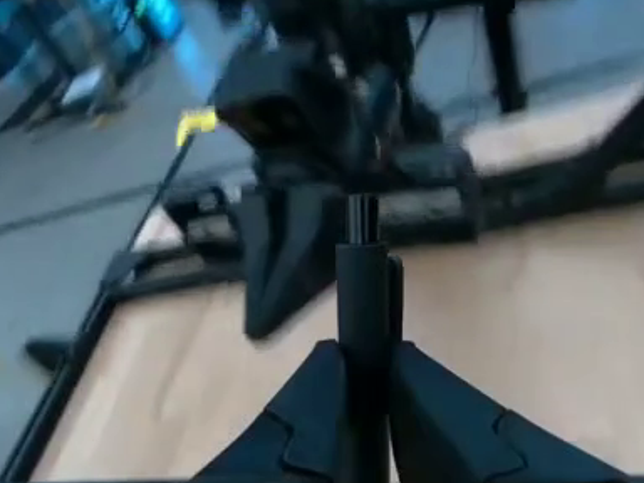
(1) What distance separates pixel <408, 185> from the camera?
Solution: Relative to the camera, pixel <408, 185> sits at a depth of 0.269 m.
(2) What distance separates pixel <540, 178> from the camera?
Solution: Relative to the camera, pixel <540, 178> sits at a depth of 0.478 m.
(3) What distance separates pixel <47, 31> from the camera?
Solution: Relative to the camera, pixel <47, 31> sits at a depth of 3.907 m.
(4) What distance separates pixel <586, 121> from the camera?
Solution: Relative to the camera, pixel <586, 121> sits at a depth of 0.539 m.
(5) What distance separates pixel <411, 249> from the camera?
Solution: Relative to the camera, pixel <411, 249> sits at a depth of 0.510 m.
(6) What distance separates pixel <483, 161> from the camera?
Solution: Relative to the camera, pixel <483, 161> sits at a depth of 0.541 m.
